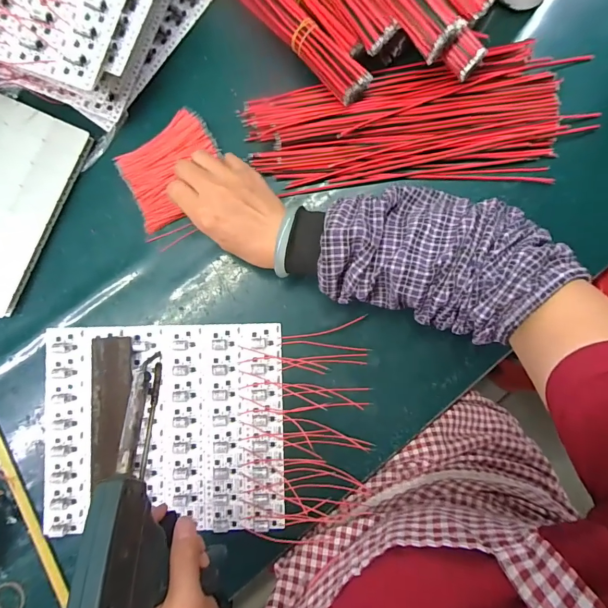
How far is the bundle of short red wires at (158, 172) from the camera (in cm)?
39.7
